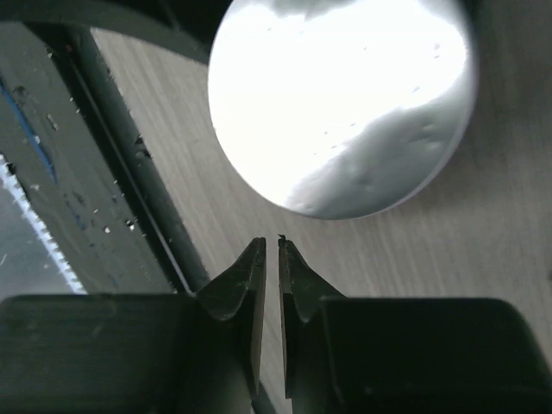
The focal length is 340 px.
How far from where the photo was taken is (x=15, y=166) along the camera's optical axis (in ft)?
0.908

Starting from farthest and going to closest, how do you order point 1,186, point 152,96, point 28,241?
point 28,241 → point 1,186 → point 152,96

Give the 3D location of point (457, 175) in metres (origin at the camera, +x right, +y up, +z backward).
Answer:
(0.085, 0.015, -0.159)

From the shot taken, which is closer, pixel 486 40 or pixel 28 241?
pixel 486 40

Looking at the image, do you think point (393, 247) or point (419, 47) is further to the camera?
point (393, 247)

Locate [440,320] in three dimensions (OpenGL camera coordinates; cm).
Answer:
(1.9, -1.3, -4.0)

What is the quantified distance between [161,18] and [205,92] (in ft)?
0.278

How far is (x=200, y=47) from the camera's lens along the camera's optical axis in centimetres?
11.9

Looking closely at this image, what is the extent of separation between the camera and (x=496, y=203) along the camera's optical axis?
0.517 feet

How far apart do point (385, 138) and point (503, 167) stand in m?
0.087

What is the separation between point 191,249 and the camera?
26.6 centimetres

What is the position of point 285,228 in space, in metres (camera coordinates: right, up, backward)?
(0.005, -0.013, -0.208)

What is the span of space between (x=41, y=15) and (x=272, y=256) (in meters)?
0.168

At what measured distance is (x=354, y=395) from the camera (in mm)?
34

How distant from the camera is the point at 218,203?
21.9 cm

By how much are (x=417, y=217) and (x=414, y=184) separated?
0.265ft

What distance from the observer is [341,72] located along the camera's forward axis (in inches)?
3.77

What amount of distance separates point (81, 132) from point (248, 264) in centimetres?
19.7

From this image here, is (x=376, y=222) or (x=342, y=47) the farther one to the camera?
(x=376, y=222)

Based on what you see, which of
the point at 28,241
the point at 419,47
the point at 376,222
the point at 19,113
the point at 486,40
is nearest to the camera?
the point at 419,47

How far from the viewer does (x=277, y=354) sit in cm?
26.1

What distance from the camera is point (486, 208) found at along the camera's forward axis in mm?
160

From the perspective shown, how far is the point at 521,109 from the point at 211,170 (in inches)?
6.32
